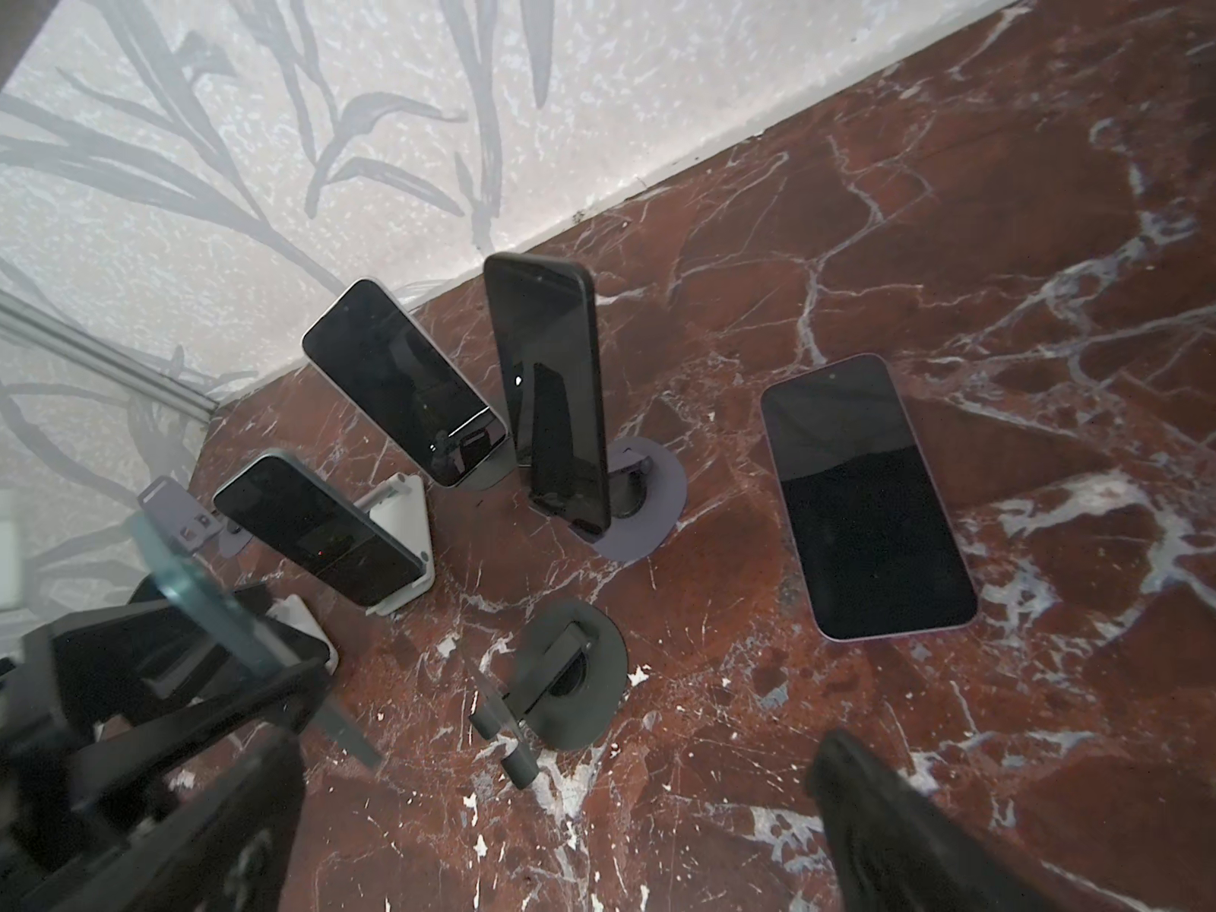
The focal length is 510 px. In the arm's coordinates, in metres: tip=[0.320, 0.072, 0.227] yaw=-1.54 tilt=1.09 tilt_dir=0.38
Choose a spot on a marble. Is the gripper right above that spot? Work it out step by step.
Marble: at (1018, 220)
Going straight down, the gripper lands at: (788, 770)
Error right in the image ≈ 0.179 m
Error up in the image ≈ 0.260 m
Image right, in the arm's axes = (cos(yaw), sin(yaw)) = (cos(-1.54), sin(-1.54)) = (0.031, -1.000)
Image up, in the arm's axes = (-sin(yaw), cos(yaw)) = (1.000, 0.031)
Move = error right × image right + error up × image up = 0.179 × (0.031, -1.000) + 0.260 × (1.000, 0.031) = (0.266, -0.171) m
Goal = tip + move = (0.320, 0.072) + (0.266, -0.171) = (0.586, -0.099) m
Length of the move = √(0.266² + (-0.171)²) = 0.316 m
Lined up (within 0.02 m)? 0.316 ≥ 0.02, so no
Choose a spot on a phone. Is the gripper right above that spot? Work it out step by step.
Phone: at (885, 574)
Going straight down, the gripper lands at: (788, 770)
Error right in the image ≈ 0.063 m
Error up in the image ≈ 0.080 m
Image right, in the arm's axes = (cos(yaw), sin(yaw)) = (cos(-1.54), sin(-1.54)) = (0.031, -1.000)
Image up, in the arm's axes = (-sin(yaw), cos(yaw)) = (1.000, 0.031)
Move = error right × image right + error up × image up = 0.063 × (0.031, -1.000) + 0.080 × (1.000, 0.031) = (0.082, -0.061) m
Goal = tip + move = (0.320, 0.072) + (0.082, -0.061) = (0.402, 0.011) m
Length of the move = √(0.082² + (-0.061)²) = 0.102 m
Lined up (within 0.02 m)? 0.102 ≥ 0.02, so no
